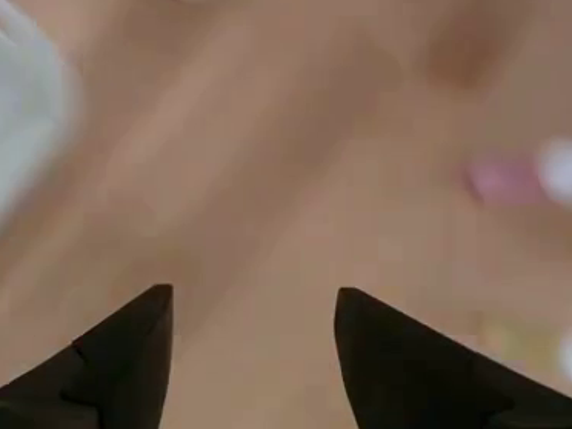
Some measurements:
How far is the spot at <448, 280> from me, looking through this camera? I need it in m. No need to be exact. 0.32
How far is the spot at <37, 243> from the spot at <113, 282>? I need it in m. No need to be exact. 0.04
Say the depth of the spot at <231, 209>. I need it in m. No need to be exact. 0.27
how about the spot at <74, 262>, is it farther than 0.3 metres from the camera
(Y/N) N
Quick one: the spot at <349, 200> nearer the lens than the spot at <113, 282>? (Y/N) N
Can you tell how far the spot at <199, 422> is from the camera? I need it in m. No need to be exact. 0.26
depth from camera for the spot at <37, 243>
I need it in m. No need to be exact. 0.23
